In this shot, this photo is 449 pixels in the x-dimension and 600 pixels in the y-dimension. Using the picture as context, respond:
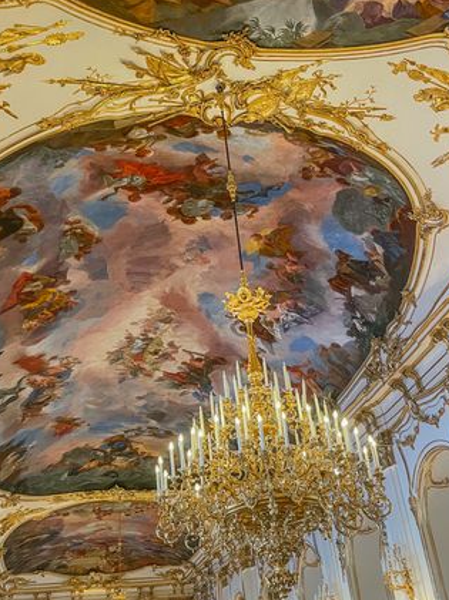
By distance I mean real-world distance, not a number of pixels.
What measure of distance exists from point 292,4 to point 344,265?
5.42 m

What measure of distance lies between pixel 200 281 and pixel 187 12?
21.1 ft

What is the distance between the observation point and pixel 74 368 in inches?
603

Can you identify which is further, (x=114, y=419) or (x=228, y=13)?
(x=114, y=419)

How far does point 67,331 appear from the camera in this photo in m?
13.8

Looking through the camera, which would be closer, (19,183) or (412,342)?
(19,183)

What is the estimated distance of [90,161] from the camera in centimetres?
958

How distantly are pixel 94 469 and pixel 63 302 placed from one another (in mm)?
9615

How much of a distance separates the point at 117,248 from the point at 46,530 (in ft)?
53.9

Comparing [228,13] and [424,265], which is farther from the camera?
[424,265]

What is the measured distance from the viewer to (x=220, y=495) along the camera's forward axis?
25.1 ft

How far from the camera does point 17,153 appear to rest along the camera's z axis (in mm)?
8751

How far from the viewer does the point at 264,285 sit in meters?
12.9

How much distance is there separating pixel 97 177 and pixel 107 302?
3741mm

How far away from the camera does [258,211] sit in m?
11.1

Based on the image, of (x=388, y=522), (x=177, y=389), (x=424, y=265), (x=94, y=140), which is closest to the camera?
(x=94, y=140)

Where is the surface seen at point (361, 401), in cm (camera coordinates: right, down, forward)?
(264, 194, 1432)

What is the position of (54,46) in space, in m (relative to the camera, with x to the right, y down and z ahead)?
(-1.75, -2.62, 7.31)

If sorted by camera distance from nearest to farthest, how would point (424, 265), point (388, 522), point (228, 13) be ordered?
point (228, 13), point (424, 265), point (388, 522)

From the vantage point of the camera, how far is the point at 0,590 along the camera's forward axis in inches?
1075

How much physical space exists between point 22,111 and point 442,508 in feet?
30.2

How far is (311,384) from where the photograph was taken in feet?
50.5

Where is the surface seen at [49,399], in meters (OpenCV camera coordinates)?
(-3.89, 2.20, 16.32)
